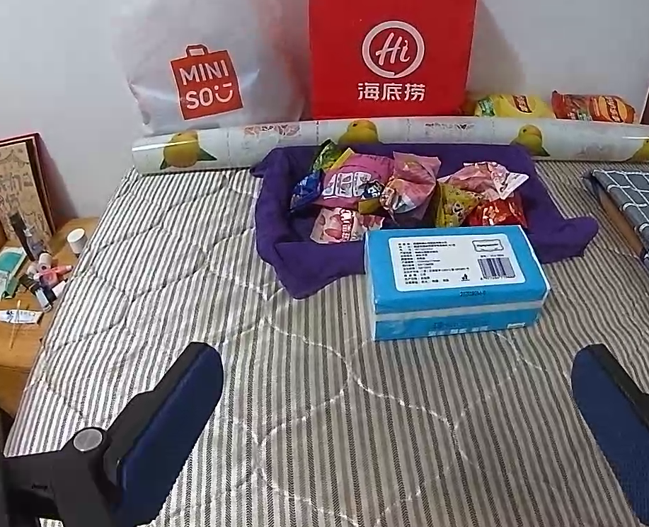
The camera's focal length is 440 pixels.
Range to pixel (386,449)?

0.31 metres

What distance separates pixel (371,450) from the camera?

0.31 metres

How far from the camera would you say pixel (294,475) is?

0.30 metres

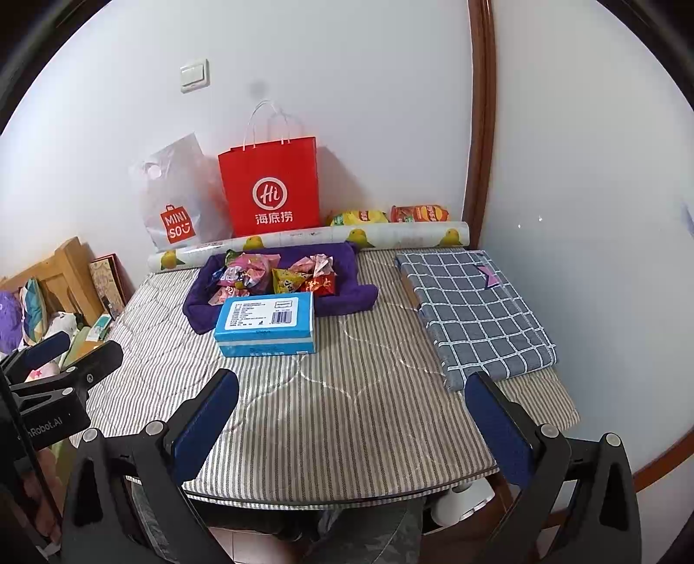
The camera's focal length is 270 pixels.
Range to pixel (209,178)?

0.56 metres

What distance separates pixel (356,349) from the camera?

0.42 metres

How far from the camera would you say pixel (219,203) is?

0.60 metres

